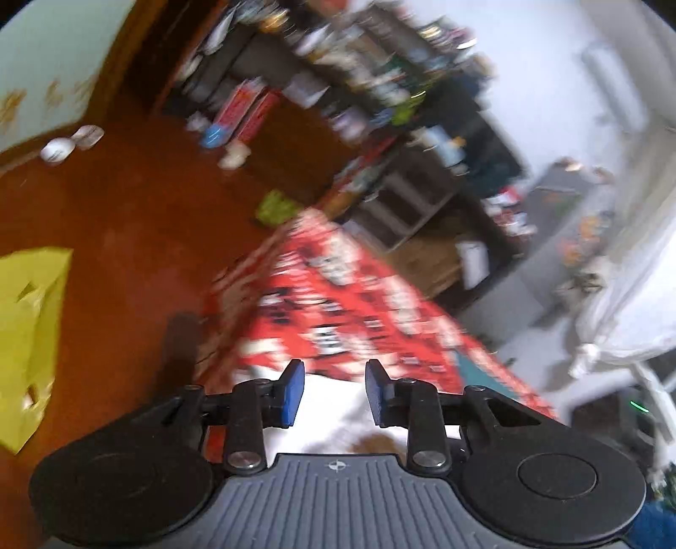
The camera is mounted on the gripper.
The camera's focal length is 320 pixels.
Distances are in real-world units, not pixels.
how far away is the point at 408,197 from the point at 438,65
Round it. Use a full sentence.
A straight line from the point at 438,65 to the point at 408,197 would be 3 ft long.

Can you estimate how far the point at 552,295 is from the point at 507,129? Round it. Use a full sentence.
The segment joining the point at 507,129 and the point at 552,295 has a length of 4 ft.

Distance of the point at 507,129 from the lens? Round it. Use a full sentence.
The point at 507,129 has a depth from the camera of 6 ft.

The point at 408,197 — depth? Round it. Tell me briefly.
The point at 408,197 sits 6 ft from the camera.

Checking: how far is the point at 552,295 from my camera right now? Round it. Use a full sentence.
From the lens, the point at 552,295 is about 6 ft away.

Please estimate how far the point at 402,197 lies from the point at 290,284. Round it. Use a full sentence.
The point at 402,197 and the point at 290,284 sit about 6 ft from each other.

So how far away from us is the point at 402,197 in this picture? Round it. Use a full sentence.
The z-distance from the camera to the point at 402,197 is 6 ft.

